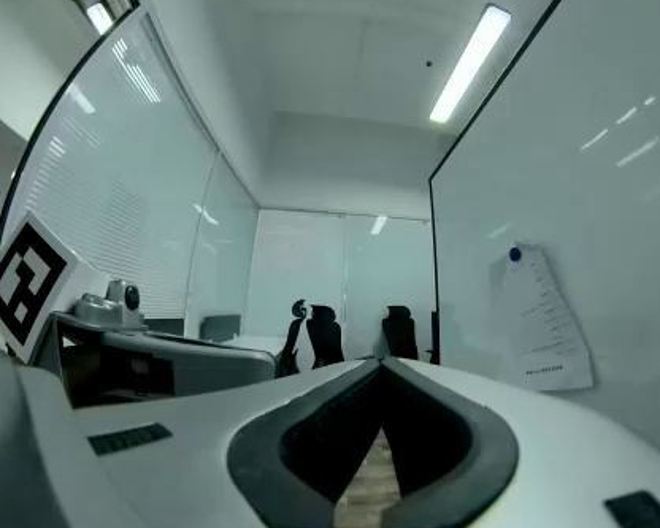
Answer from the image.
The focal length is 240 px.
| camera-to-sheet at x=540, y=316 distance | 33 centimeters |
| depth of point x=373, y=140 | 306 centimeters |
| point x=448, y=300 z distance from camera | 75 centimeters |
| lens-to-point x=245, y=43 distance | 184 centimeters |
